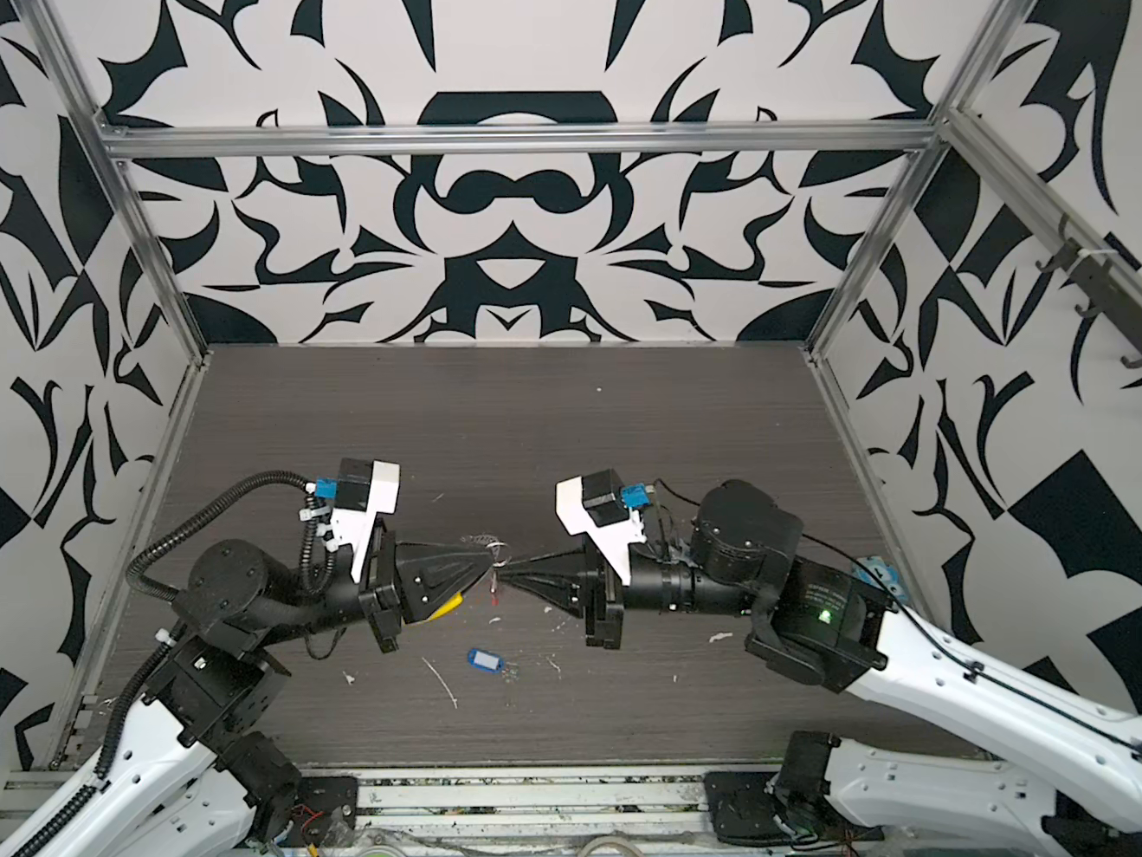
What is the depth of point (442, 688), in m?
0.847
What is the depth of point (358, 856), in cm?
70.9
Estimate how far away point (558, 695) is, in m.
0.849
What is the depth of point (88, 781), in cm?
44.6
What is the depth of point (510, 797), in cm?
76.8
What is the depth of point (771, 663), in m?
0.489
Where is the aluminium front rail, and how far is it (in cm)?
(455, 808), 76.2 cm
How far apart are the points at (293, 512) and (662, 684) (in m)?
0.588
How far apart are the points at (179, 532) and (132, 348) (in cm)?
77.9
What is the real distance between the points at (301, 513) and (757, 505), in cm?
33.3
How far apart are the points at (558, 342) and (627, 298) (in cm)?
15.3
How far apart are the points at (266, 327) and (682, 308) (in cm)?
78.3
